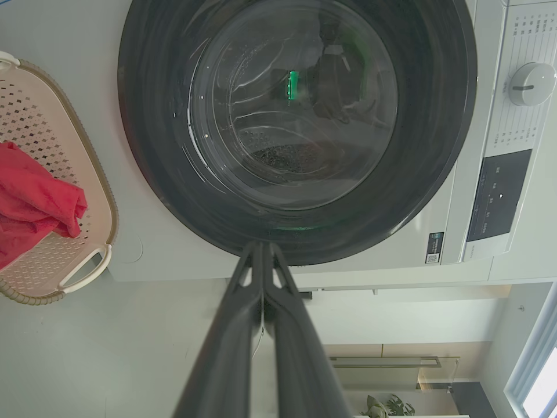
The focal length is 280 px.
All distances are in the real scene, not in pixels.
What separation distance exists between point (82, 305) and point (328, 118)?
0.60m

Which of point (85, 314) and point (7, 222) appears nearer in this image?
point (7, 222)

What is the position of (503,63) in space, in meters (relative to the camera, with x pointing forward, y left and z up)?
(0.388, -0.304, 0.196)

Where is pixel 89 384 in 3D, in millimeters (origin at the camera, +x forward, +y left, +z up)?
(566, 409, -380)

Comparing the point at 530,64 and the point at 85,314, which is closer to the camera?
the point at 530,64

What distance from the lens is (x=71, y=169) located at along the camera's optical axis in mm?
413

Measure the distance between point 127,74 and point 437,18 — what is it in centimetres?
37.1

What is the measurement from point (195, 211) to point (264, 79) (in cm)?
22.1

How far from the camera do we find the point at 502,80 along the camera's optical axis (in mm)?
399

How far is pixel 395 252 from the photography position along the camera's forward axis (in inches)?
19.92

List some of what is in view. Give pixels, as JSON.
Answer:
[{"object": "glass bowl", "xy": [295, 110]}]

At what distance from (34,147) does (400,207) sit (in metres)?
0.54

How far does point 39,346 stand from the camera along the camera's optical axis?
452 mm

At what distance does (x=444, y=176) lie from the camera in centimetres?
39.2

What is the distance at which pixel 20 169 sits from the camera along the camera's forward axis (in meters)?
0.33

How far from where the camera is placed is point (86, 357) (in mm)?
566

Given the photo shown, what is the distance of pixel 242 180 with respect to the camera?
0.47 meters
